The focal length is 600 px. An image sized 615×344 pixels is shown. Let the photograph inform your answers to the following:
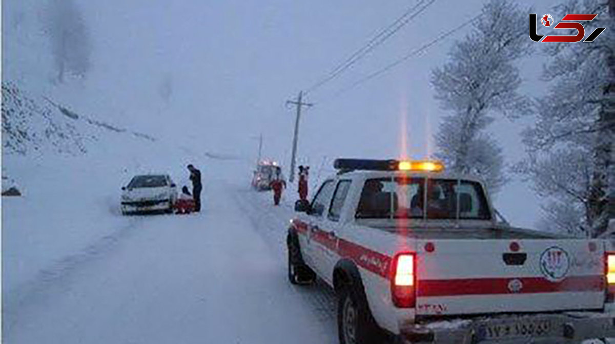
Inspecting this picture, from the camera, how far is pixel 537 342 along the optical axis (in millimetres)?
5141

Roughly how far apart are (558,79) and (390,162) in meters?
12.5

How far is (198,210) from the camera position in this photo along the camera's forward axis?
22.4 meters

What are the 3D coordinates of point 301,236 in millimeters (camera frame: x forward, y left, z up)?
(9383, 92, -1011)

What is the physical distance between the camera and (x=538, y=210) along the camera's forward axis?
51.9m

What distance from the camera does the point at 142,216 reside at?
795 inches

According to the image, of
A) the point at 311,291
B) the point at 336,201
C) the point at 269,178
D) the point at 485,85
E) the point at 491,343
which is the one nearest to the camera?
the point at 491,343

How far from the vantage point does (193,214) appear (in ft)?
70.3

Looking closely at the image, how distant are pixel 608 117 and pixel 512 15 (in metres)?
19.4

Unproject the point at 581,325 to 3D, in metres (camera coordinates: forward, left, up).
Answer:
(5.15, -2.35, -1.32)

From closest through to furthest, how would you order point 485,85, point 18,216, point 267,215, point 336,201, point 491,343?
point 491,343 → point 336,201 → point 18,216 → point 267,215 → point 485,85

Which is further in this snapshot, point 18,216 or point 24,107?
point 24,107

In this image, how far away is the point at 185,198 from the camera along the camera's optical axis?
2186 centimetres

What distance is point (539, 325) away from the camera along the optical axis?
5113 millimetres

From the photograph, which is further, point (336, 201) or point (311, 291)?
point (311, 291)

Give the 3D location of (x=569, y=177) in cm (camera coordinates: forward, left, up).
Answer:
(2047, -892, -20)

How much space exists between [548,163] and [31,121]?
3787cm

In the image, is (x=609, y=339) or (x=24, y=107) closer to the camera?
(x=609, y=339)

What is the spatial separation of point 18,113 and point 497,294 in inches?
1765

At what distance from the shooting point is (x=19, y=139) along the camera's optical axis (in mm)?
38625

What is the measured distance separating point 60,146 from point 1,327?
139 ft

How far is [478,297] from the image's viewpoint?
5.00m

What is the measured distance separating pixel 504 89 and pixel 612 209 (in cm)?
1952
